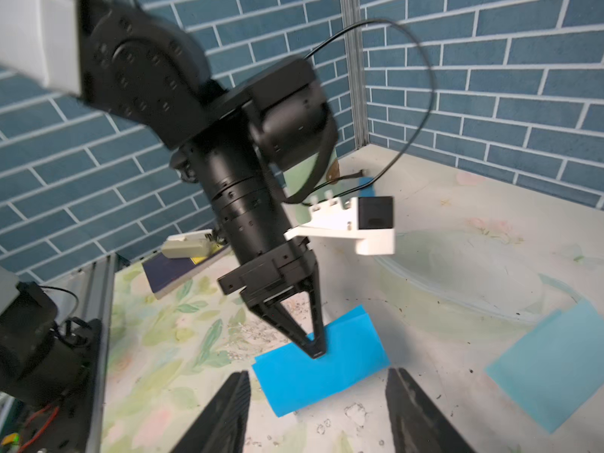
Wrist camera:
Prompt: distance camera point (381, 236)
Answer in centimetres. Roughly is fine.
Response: 21 cm.

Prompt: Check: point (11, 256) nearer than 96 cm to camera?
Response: Yes.

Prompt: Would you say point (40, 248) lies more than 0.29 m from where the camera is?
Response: Yes.

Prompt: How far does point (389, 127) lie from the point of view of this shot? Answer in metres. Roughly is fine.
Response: 0.72 m.

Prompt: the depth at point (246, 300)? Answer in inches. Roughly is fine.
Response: 8 in.

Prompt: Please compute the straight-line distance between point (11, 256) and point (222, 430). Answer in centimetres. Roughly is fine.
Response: 70 cm.

